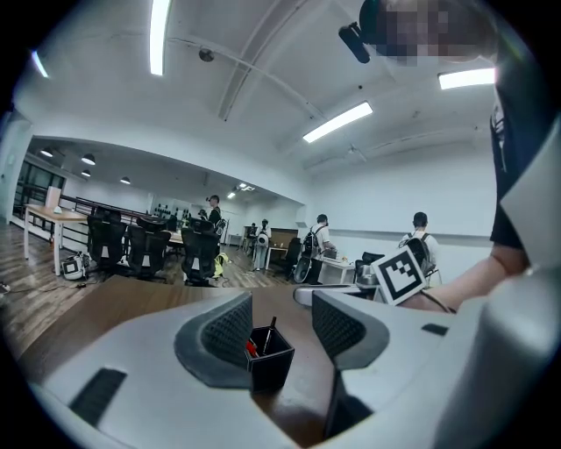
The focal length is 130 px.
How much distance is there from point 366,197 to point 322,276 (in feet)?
7.417

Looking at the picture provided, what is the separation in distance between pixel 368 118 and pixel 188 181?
18.013 ft

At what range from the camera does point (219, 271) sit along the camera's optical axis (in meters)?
1.743

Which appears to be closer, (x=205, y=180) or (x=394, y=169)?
(x=394, y=169)

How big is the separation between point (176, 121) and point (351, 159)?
3932mm

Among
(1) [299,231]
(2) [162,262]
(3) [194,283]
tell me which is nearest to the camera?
(2) [162,262]

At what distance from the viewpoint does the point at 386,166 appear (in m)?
2.222

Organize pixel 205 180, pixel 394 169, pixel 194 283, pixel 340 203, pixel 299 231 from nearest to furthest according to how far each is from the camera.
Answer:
1. pixel 194 283
2. pixel 394 169
3. pixel 340 203
4. pixel 299 231
5. pixel 205 180

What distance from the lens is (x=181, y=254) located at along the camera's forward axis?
316.5 cm

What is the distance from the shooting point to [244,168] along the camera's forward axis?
8.993ft

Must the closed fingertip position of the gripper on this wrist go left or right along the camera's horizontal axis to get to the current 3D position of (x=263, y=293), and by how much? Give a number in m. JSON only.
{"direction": "left", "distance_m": 0.113}

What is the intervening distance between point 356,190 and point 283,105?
233.7 centimetres

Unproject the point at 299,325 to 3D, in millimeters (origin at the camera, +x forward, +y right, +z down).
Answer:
(445, 69, 402)

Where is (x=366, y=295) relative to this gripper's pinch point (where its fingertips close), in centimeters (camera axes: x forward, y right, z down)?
(4.9, 11.6, 5.1)

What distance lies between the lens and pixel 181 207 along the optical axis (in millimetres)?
4155

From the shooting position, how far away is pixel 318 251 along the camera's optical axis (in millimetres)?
2219

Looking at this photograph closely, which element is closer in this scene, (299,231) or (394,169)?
(394,169)

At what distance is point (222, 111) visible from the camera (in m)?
2.176

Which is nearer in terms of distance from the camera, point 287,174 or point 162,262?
point 162,262

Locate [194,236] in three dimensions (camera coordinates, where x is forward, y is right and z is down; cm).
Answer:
(147.0, -109.4, 15.1)

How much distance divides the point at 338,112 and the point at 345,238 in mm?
2591

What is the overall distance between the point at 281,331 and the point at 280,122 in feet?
10.787

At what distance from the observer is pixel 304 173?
11.995ft

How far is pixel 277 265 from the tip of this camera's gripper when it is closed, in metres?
4.471

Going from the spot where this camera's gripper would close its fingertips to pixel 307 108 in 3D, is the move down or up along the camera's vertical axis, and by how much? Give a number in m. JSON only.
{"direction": "up", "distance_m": 2.127}

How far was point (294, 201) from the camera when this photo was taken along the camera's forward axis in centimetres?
359.3

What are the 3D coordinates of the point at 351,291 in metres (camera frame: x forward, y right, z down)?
(0.170, 0.103, 0.100)
